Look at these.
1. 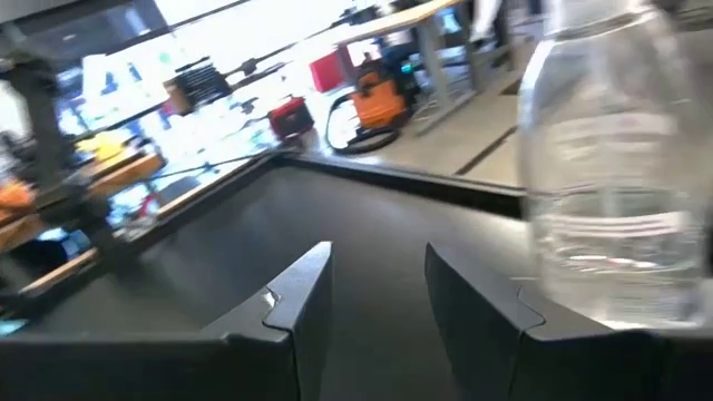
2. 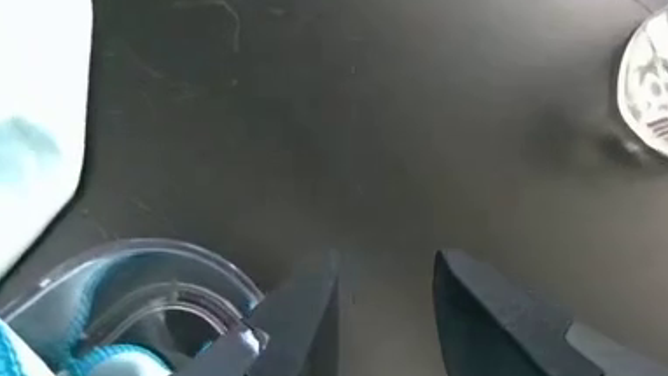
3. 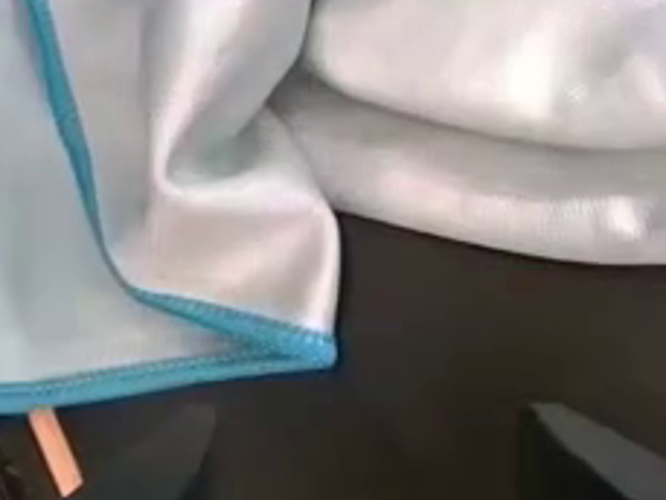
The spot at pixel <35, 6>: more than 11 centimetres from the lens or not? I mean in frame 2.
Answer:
yes
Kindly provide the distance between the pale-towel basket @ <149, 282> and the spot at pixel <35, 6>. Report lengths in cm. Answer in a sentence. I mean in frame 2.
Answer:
The distance separating the pale-towel basket @ <149, 282> and the spot at pixel <35, 6> is roughly 11 centimetres.
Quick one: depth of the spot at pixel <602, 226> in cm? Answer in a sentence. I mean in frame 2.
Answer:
The estimated depth of the spot at pixel <602, 226> from the camera is 28 centimetres.
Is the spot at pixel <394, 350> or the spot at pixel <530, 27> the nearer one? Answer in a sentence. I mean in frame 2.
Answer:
Of the spot at pixel <394, 350> and the spot at pixel <530, 27>, the camera is closer to the spot at pixel <394, 350>.
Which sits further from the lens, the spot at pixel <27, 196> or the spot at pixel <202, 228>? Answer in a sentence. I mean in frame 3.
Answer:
As for the spot at pixel <202, 228> and the spot at pixel <27, 196>, the farther away is the spot at pixel <27, 196>.
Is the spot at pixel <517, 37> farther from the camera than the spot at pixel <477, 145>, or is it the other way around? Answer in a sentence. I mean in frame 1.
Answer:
Given the spot at pixel <517, 37> and the spot at pixel <477, 145>, the farther one from the lens is the spot at pixel <517, 37>.
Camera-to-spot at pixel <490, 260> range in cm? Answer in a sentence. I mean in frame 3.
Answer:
The range from the camera to the spot at pixel <490, 260> is 21 centimetres.
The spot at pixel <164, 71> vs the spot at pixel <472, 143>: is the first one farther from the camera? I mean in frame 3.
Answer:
no
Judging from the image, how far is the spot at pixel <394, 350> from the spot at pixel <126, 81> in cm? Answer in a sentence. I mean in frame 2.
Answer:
The spot at pixel <394, 350> and the spot at pixel <126, 81> are 16 centimetres apart.
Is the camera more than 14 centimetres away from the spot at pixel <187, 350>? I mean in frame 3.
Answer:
yes
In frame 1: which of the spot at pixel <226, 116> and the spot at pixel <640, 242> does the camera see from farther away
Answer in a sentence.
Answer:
Of the two, the spot at pixel <226, 116> and the spot at pixel <640, 242>, the farther is the spot at pixel <226, 116>.
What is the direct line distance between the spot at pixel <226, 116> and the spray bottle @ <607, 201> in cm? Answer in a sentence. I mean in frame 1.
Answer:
The segment joining the spot at pixel <226, 116> and the spray bottle @ <607, 201> has a length of 408 centimetres.
